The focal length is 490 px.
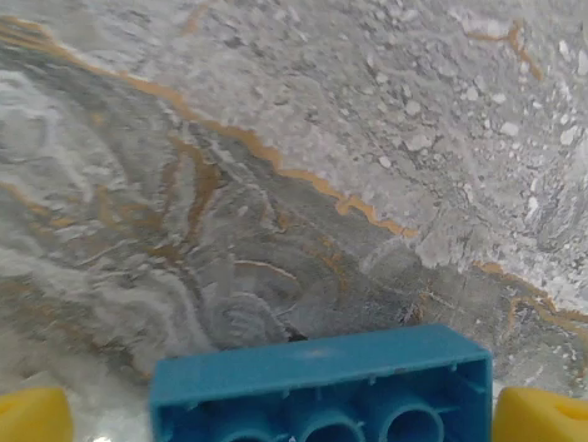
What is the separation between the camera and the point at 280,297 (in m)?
0.108

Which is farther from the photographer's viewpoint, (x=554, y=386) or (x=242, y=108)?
(x=554, y=386)

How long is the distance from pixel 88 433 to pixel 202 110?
0.240 ft

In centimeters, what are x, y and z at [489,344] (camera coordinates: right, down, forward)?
(4.7, 3.0, 12.0)

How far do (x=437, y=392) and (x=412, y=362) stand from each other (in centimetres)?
1.4

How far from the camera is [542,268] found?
0.121 m

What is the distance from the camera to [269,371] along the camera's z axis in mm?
90

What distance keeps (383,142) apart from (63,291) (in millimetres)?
75

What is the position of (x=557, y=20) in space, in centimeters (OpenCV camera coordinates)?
(6.1, -4.6, 11.6)

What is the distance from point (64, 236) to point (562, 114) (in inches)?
4.55

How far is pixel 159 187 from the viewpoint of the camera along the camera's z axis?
101 millimetres

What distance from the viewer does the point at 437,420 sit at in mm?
93

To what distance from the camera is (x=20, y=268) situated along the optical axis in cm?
9.7

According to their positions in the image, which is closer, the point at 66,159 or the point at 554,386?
the point at 66,159

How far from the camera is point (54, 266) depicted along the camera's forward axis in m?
0.098

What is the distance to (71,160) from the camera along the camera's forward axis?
0.318 ft

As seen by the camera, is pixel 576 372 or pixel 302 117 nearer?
pixel 302 117

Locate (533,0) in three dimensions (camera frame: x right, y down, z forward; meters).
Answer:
(0.054, -0.050, 0.114)

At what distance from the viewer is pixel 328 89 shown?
106 mm

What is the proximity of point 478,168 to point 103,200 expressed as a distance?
84 millimetres
